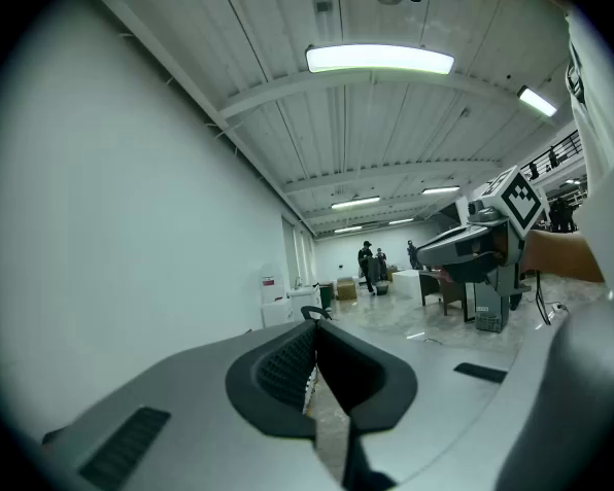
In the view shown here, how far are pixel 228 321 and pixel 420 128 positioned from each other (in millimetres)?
3602

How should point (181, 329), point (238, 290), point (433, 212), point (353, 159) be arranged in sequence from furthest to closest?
point (433, 212) > point (353, 159) > point (238, 290) > point (181, 329)

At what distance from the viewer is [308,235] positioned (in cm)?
528.9

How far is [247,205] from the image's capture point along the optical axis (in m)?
2.084

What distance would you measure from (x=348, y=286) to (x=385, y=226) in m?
2.440

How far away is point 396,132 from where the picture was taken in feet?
6.223

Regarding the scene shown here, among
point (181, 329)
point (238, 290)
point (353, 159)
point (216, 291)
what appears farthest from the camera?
point (353, 159)

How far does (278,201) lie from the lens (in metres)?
3.439

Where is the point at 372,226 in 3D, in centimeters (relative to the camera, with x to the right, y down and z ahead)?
(224.1, -64.3, 509.1)

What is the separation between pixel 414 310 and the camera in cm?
280.4

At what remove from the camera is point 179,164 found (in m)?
1.016

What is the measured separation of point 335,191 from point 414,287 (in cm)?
328.6

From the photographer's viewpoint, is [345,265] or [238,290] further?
[345,265]

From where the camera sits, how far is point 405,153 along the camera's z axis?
95.61 inches

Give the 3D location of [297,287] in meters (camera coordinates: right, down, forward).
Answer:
(-0.230, 0.977, 3.541)

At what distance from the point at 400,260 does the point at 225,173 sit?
5.502 m

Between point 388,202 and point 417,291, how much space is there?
2.818 m

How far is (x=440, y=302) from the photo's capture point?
277.0 cm

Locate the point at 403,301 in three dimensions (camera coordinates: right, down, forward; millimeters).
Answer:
(2516, 1472, 3565)

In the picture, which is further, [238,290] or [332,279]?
[332,279]

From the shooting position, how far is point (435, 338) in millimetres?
1634

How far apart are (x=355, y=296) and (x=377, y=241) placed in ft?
6.689

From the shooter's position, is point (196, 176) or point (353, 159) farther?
point (353, 159)
